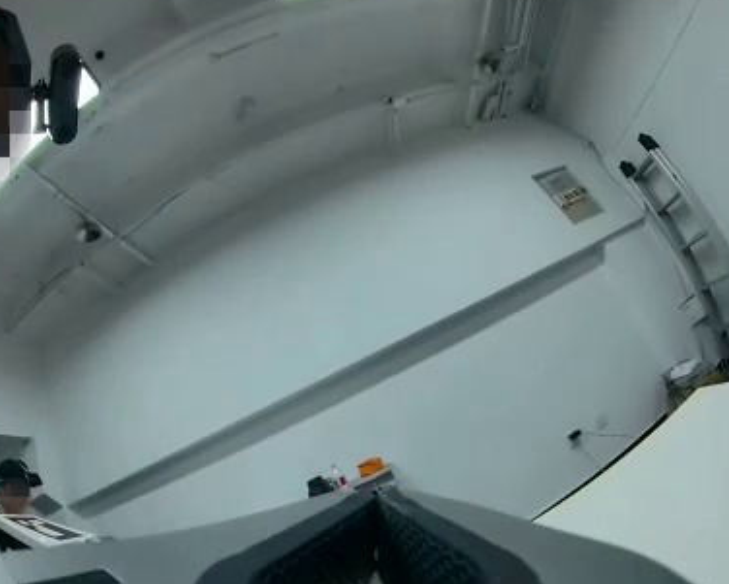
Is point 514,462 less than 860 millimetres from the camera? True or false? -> False
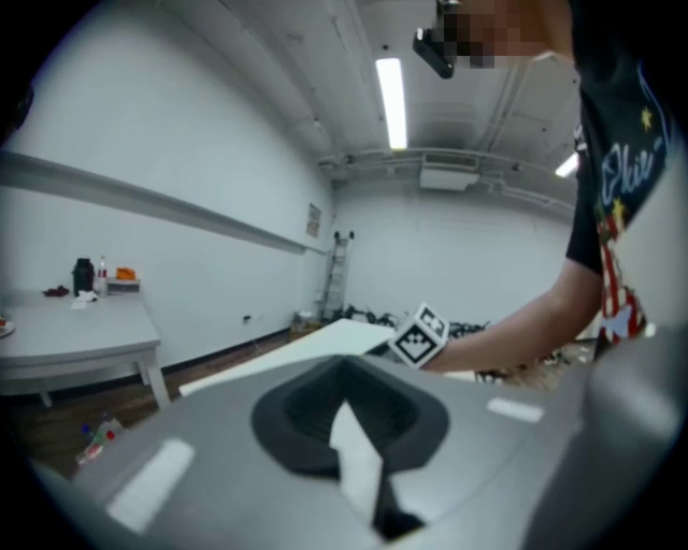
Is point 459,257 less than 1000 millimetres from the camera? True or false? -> False
